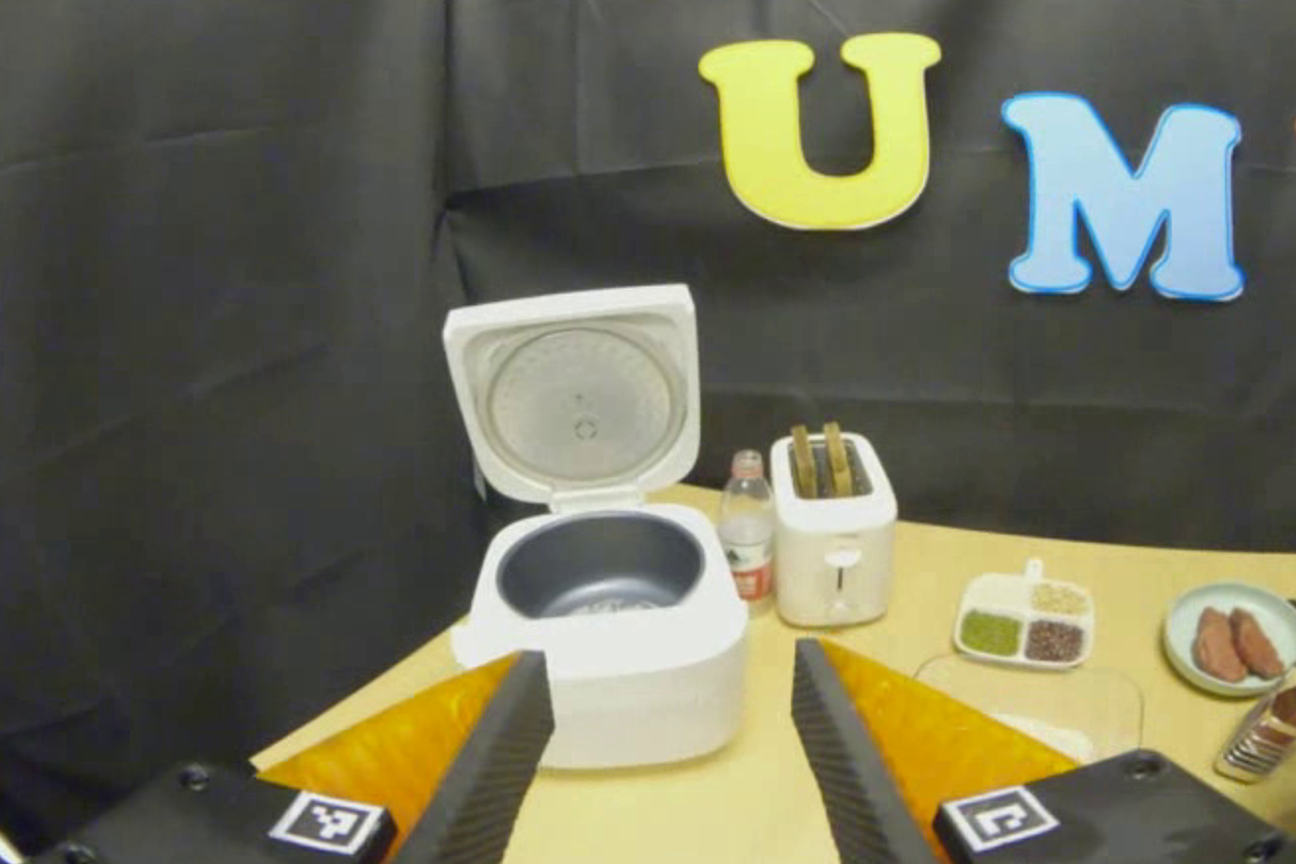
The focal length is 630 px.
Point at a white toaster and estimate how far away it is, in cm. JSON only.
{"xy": [829, 531], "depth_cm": 64.2}
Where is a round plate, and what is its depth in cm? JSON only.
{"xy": [1180, 616], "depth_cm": 52.3}
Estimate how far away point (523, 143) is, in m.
1.081
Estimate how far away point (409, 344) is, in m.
1.081
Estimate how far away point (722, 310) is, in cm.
102.3
